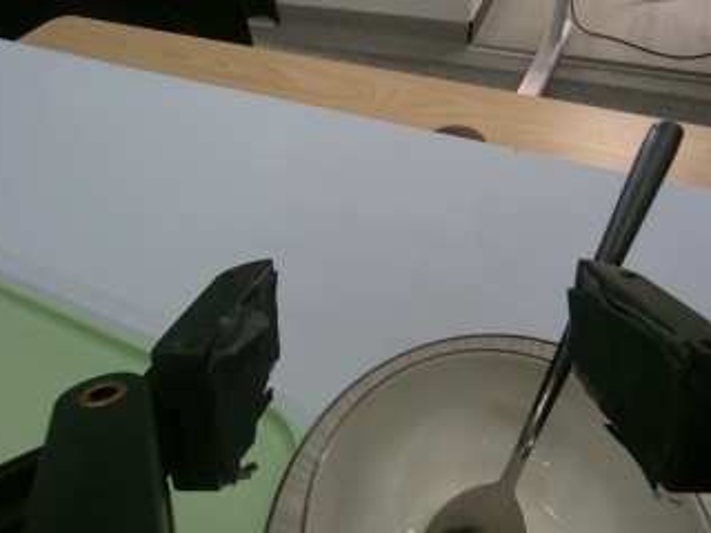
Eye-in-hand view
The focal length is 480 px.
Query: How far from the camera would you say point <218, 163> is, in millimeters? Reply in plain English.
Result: In this image, the depth of point <218, 163> is roughly 370mm.
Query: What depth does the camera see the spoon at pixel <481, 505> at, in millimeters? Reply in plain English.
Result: Relative to the camera, the spoon at pixel <481, 505> sits at a depth of 186mm.
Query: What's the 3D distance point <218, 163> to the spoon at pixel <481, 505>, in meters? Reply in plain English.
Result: The 3D distance between point <218, 163> and the spoon at pixel <481, 505> comes to 0.294m.
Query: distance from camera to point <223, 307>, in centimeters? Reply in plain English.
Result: Measured from the camera, point <223, 307> is 8.1cm away.
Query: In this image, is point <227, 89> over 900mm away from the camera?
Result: no
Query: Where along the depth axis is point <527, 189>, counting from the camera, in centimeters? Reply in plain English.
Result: Point <527, 189> appears at a camera distance of 31.7cm.
